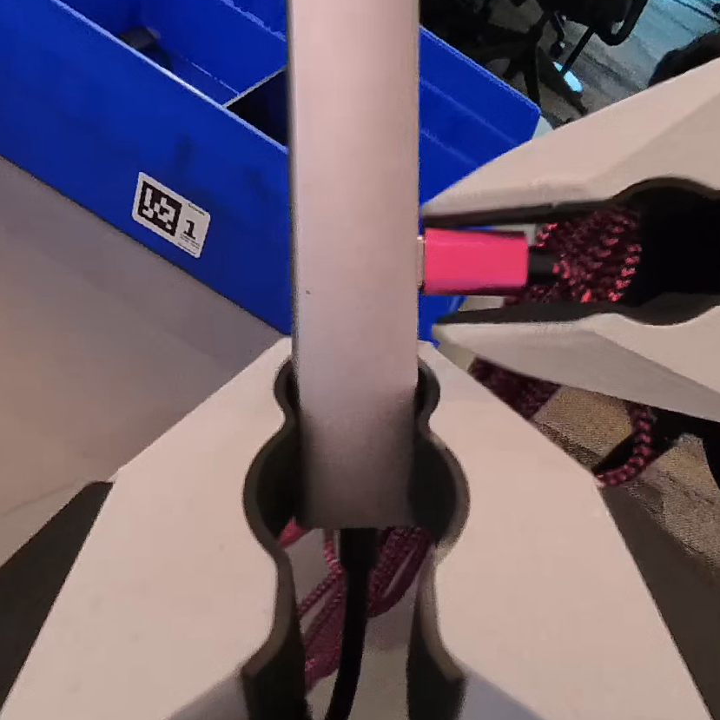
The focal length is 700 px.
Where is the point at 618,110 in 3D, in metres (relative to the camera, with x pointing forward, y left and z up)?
(0.122, -0.044, 0.041)

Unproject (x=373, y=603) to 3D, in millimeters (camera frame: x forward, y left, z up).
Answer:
(177, -3, -64)

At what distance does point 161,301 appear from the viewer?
36.1 centimetres

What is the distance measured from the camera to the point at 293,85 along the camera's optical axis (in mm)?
113

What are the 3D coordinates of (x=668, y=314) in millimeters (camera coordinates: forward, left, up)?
(122, -53, 7)

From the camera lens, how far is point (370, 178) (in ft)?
0.373

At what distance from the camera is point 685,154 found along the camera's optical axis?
0.393 feet

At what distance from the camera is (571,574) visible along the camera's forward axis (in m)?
0.078

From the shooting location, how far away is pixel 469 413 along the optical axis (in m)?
0.108

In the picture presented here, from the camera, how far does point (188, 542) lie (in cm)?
8.3

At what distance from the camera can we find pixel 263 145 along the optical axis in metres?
0.307

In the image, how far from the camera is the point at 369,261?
0.114 meters
